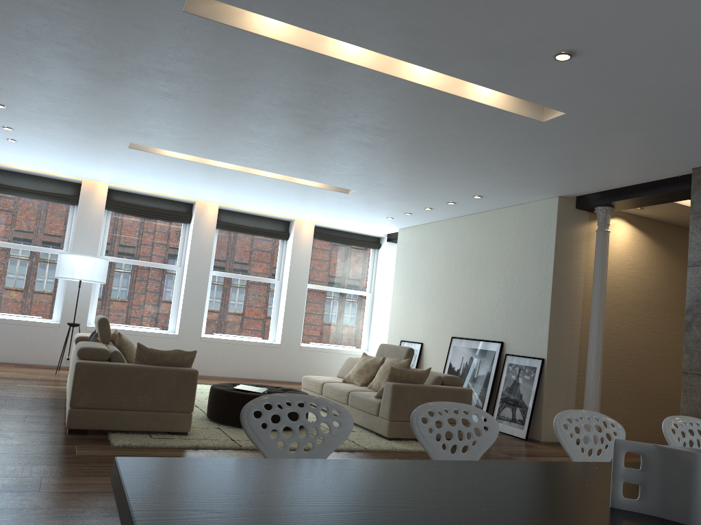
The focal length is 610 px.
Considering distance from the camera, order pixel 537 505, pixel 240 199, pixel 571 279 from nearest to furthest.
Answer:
pixel 537 505 → pixel 571 279 → pixel 240 199

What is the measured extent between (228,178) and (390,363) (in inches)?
137

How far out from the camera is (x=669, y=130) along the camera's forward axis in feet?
16.5

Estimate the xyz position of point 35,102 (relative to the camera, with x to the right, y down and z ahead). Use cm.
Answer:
(-316, -161, 610)

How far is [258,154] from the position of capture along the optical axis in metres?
7.10

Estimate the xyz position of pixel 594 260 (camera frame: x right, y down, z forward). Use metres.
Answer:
(2.98, -0.02, 7.42)

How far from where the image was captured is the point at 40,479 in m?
3.63

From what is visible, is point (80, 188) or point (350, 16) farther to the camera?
point (80, 188)

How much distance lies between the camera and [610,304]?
307 inches

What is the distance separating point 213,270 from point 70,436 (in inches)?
249

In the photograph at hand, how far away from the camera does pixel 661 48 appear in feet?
12.2

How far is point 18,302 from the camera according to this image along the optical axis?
31.7ft

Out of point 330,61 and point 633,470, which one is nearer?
point 633,470

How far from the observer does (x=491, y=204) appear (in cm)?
835

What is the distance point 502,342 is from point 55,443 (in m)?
5.50

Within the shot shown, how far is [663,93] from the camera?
434 cm

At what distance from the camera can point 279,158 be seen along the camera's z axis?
718 cm

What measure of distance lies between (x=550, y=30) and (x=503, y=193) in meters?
4.13

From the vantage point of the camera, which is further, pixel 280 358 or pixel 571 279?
pixel 280 358

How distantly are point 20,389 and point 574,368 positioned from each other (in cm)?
655

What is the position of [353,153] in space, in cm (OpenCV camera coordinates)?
(3, -120, 665)

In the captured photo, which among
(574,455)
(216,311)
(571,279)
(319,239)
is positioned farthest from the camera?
(319,239)

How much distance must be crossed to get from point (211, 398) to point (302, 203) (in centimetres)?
433
